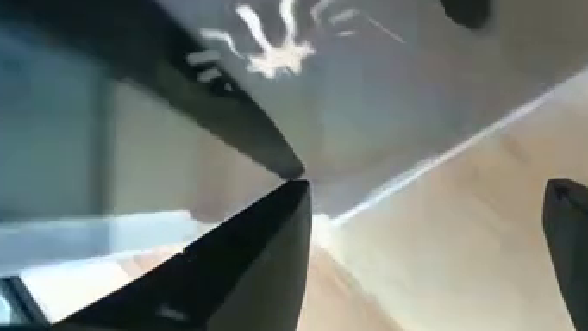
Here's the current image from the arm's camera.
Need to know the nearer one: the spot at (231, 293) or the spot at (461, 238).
the spot at (231, 293)
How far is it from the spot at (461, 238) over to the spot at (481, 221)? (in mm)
~7 mm
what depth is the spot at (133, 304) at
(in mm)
~67 mm
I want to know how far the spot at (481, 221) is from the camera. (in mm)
~129 mm
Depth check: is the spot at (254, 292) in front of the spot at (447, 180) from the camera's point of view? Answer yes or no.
yes
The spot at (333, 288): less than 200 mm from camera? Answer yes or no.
yes
